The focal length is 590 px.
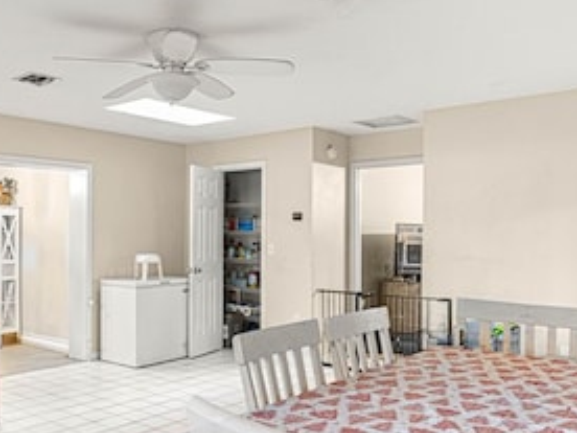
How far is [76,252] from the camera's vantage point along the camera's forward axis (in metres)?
5.89

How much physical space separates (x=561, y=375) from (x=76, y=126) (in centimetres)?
455

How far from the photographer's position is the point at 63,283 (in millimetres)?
6458

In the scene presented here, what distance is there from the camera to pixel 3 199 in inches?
264

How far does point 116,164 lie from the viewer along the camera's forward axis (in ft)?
19.9

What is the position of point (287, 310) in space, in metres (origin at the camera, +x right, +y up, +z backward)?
(-0.06, -0.99, -6.30)

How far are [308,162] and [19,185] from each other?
3.49m

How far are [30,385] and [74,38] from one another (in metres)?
3.27

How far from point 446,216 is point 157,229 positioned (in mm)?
3088

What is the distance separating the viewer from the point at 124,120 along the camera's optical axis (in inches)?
212

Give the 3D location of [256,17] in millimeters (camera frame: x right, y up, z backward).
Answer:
(-181, 958, -2908)

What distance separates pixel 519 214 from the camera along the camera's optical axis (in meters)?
5.05

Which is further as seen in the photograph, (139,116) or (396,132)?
(396,132)

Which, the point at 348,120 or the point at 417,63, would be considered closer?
the point at 417,63

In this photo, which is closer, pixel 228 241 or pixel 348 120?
pixel 348 120

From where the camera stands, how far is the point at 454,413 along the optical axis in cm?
207

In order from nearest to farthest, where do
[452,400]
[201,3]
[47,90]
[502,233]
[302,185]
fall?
[452,400]
[201,3]
[47,90]
[502,233]
[302,185]

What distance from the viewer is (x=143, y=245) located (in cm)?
647

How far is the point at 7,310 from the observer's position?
263 inches

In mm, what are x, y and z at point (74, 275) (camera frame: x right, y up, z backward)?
(-2277, -619, -5925)

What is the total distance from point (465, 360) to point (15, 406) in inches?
130

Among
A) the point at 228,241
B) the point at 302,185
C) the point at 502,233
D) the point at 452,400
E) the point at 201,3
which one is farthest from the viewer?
the point at 228,241

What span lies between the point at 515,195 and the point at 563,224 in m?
0.39
